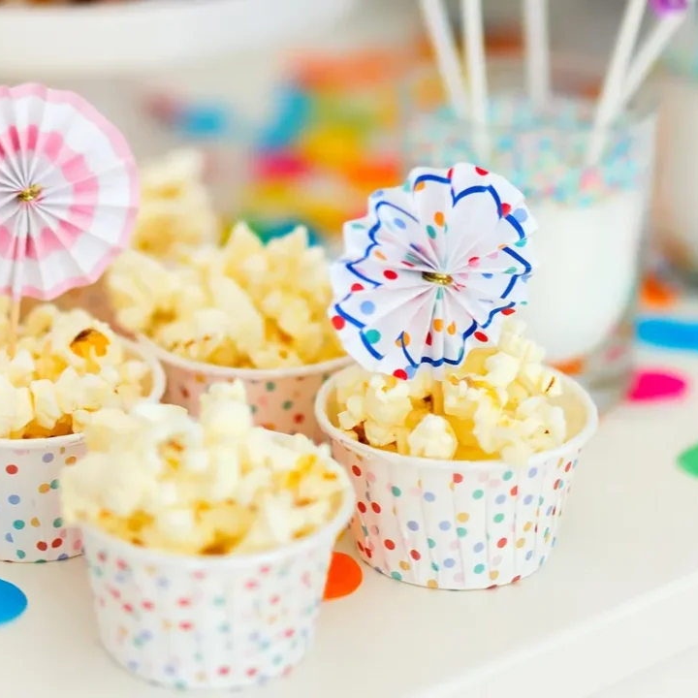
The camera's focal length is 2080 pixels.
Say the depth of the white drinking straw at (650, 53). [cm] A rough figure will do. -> Approximately 59 centimeters
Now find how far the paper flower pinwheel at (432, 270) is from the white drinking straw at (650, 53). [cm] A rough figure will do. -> Approximately 12 centimeters
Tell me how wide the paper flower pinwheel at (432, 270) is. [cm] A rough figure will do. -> Approximately 6 centimeters
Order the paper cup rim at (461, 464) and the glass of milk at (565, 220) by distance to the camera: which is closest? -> The paper cup rim
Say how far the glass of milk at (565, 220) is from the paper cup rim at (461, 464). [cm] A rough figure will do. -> Approximately 11 centimeters
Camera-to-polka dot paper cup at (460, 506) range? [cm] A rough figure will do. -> Approximately 52 centimeters
